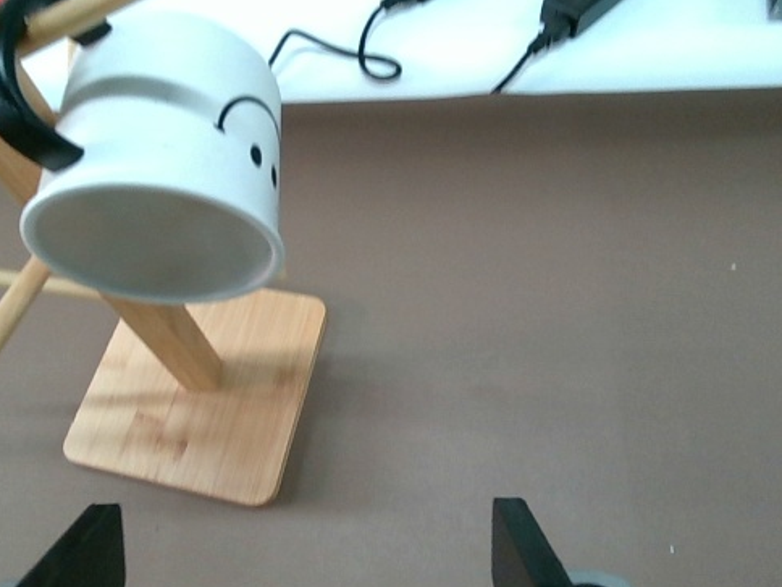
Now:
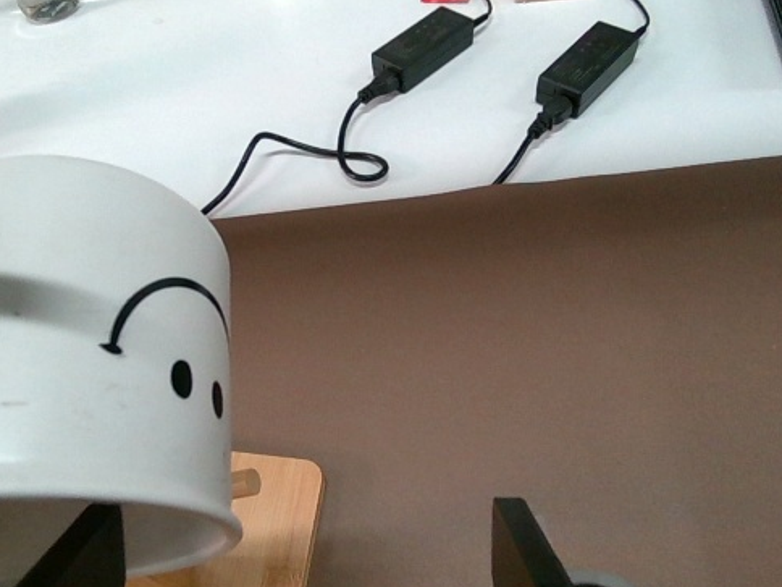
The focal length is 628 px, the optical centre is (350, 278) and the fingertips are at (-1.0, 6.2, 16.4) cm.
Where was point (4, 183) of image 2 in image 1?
[153, 26]
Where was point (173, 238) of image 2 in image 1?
[253, 74]
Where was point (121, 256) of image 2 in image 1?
[224, 78]
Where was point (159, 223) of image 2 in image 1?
[245, 63]
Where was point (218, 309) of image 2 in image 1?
[275, 125]
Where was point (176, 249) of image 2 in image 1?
[255, 81]
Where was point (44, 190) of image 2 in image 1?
[177, 31]
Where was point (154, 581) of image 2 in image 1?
[195, 363]
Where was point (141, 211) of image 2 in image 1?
[234, 53]
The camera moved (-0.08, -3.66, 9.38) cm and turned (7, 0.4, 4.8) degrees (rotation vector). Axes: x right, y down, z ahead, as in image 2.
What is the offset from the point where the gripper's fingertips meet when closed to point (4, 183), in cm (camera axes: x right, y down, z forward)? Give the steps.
Same point in image 1: (153, 26)
Lens distortion: small
Without the rotation = (153, 26) rotated by (-7, -0.4, -4.8) degrees = (139, 127)
Disparity in x = 139 - 4 = 135 px
Pixels from centre = 139 - 350 = -211 px
Depth = (focal length * move right - pixels from centre * move ahead) / disparity = (628 * (-0.08) - (-211) * 9.38) / 135 = (-50.24 - (-1979.18)) / 135 = 1928.94 / 135 = 14.3 cm
Right of the camera = (x - centre x) * depth / focal length = (4 - 350) * 14.3 / 628 = -7.9 cm
Down from the camera = (y - centre y) * depth / focal length = (183 - 278) * 14.3 / 628 = -2.2 cm
Offset = (right, down, depth) - fingertips = (-7.9, -2.2, 14.3) - (-1.0, 6.2, 16.4) = (-6.9, -8.4, -2.1) cm
Would the fingertips close on that exact spot? no
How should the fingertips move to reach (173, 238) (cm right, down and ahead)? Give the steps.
Same point in image 1: (253, 74)
Lens distortion: small
Without the rotation = (253, 74) rotated by (-7, -0.4, -4.8) degrees = (238, 164)
Disparity in y = 164 - 238 = -74 px
Pixels from centre = 164 - 278 = -114 px
Depth = (focal length * move down - pixels from centre * move ahead) / disparity = (628 * (-3.66) - (-114) * 9.38) / (-74) = (-2298.48 - (-1069.32)) / (-74) = -1229.16 / (-74) = 16.6 cm
Right of the camera = (x - centre x) * depth / focal length = (173 - 350) * 16.6 / 628 = -4.7 cm
Down from the camera = (y - centre y) * depth / focal length = (238 - 278) * 16.6 / 628 = -1.1 cm
Offset = (right, down, depth) - fingertips = (-4.7, -1.1, 16.6) - (-1.0, 6.2, 16.4) = (-3.7, -7.3, 0.2) cm
Would the fingertips close on that exact spot? no
